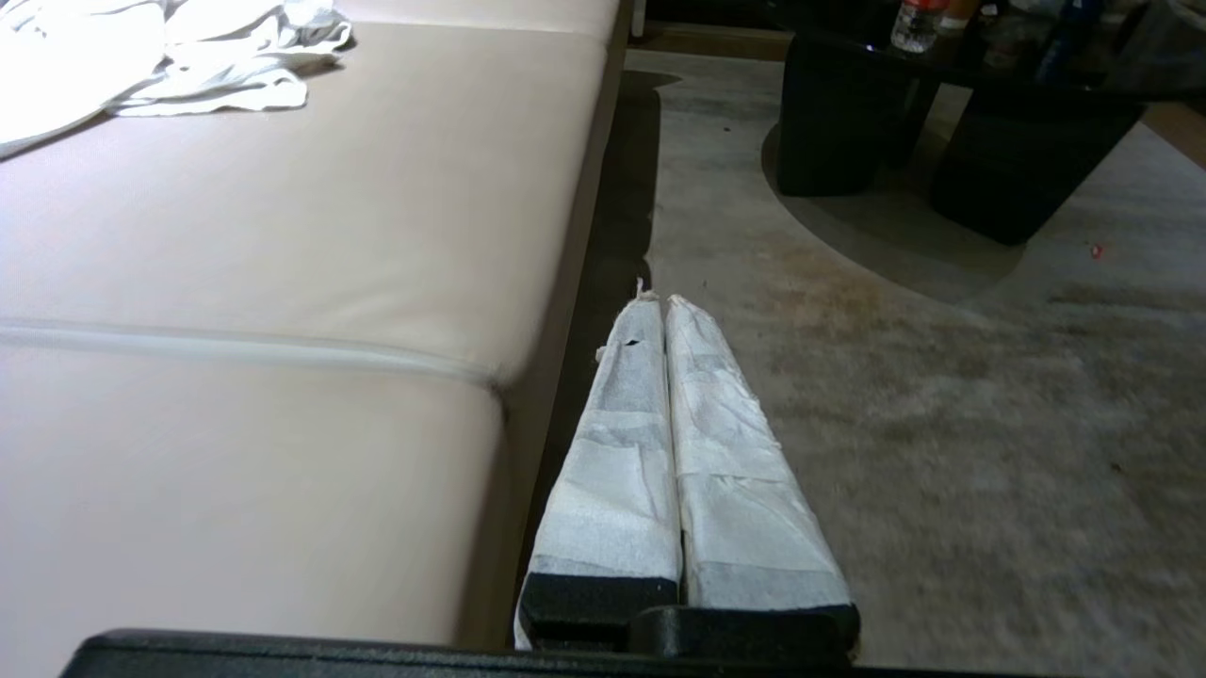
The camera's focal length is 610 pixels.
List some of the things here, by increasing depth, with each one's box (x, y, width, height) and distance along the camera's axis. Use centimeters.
white cloth: [0, 0, 351, 157]; 68.2 cm
black coffee table: [761, 0, 445, 245]; 91.1 cm
gray rug: [550, 52, 656, 624]; 92.9 cm

